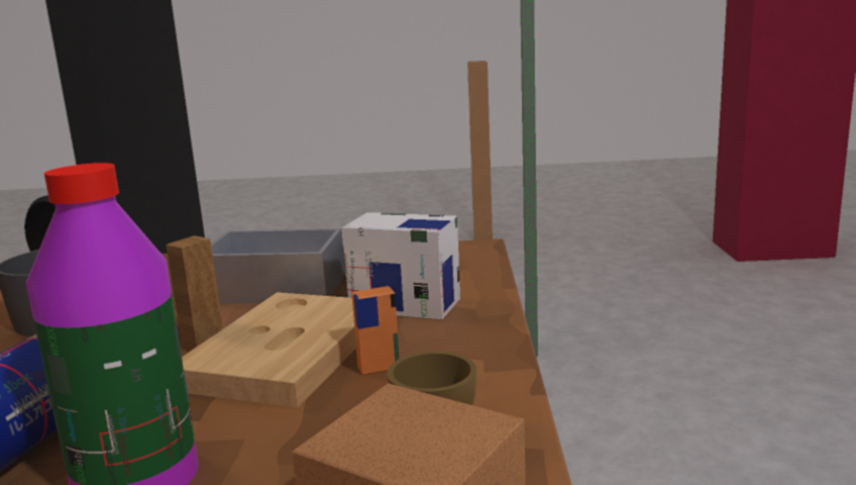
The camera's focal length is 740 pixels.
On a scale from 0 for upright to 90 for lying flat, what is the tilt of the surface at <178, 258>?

1 deg

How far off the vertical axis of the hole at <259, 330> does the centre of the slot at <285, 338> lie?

2.8 centimeters

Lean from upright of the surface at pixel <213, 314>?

0 deg

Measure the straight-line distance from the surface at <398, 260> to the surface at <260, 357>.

13.7 centimeters

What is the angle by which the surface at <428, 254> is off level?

90 deg

